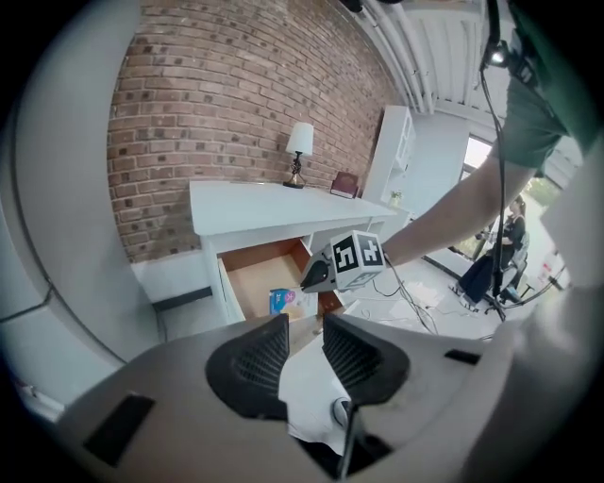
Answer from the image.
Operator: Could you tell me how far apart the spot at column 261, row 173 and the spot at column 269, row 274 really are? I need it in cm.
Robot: 63.6 centimetres
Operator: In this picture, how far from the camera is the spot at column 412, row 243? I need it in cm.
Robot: 21.2 centimetres
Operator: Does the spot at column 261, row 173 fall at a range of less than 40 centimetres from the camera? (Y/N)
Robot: N
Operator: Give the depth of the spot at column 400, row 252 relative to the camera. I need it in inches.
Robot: 8.9 inches
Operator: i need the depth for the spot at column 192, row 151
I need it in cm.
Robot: 49.8 centimetres
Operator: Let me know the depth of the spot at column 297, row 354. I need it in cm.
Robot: 22.7 centimetres
